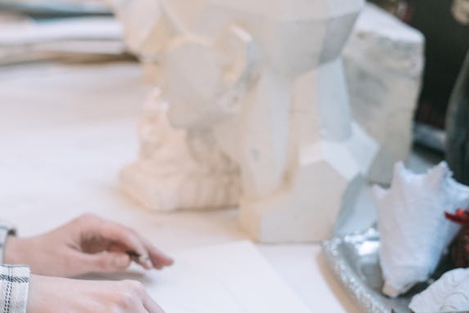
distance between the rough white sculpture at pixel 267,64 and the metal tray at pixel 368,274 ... 0.26 m
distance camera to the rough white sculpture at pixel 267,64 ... 1.72 m
